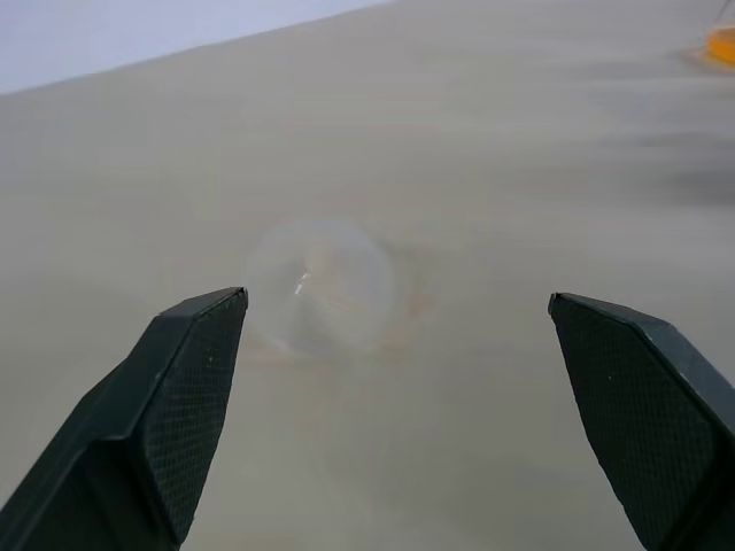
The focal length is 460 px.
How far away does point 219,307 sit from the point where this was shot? Approximately 8.5 cm.
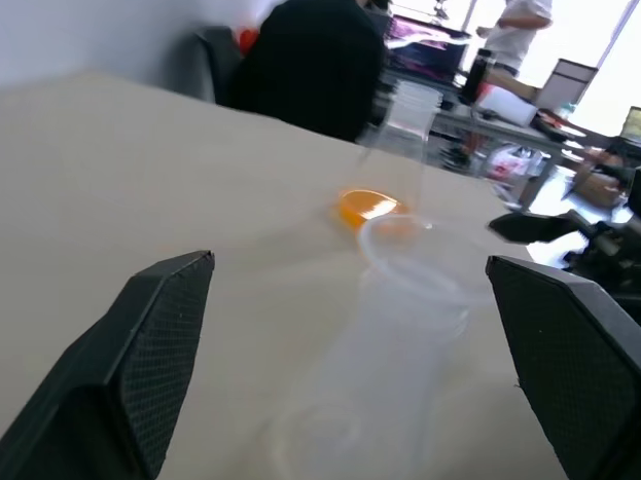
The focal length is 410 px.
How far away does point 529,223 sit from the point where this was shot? Approximately 27.2 cm.
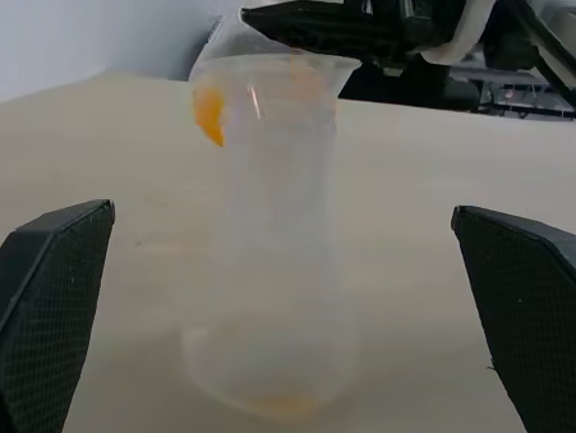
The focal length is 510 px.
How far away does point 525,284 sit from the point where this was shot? Approximately 8.1 cm.
